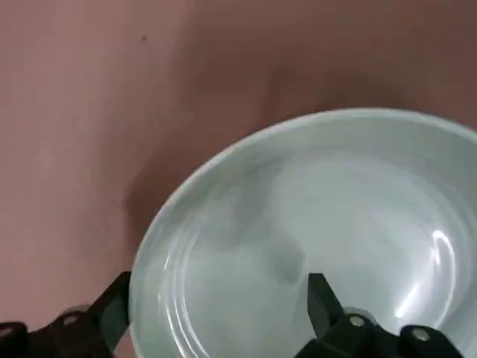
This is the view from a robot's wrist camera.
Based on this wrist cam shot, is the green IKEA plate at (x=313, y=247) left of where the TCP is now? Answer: no
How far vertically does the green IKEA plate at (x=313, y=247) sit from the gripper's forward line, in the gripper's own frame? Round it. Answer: 2 cm up
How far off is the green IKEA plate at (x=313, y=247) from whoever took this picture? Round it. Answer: about 15 cm
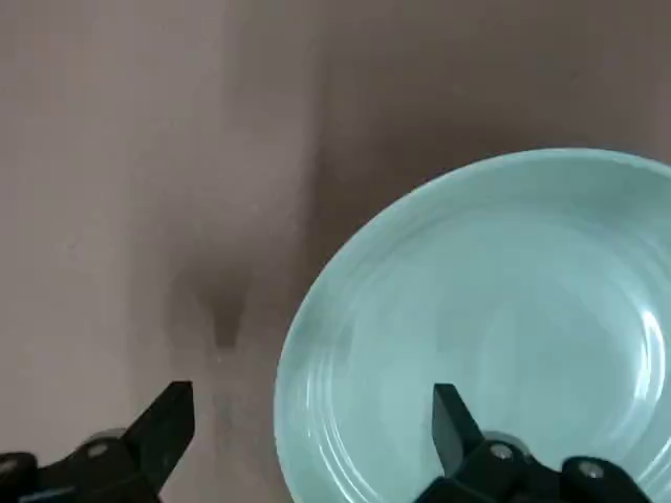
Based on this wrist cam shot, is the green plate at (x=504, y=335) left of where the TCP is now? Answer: no
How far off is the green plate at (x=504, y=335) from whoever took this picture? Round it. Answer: about 17 cm
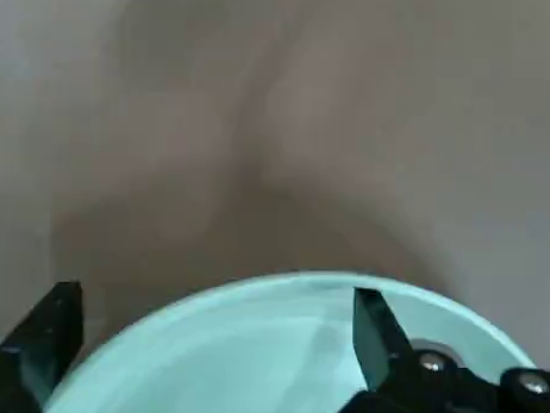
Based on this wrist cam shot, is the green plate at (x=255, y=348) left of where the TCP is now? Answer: no
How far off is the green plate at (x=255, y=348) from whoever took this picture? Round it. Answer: about 15 cm
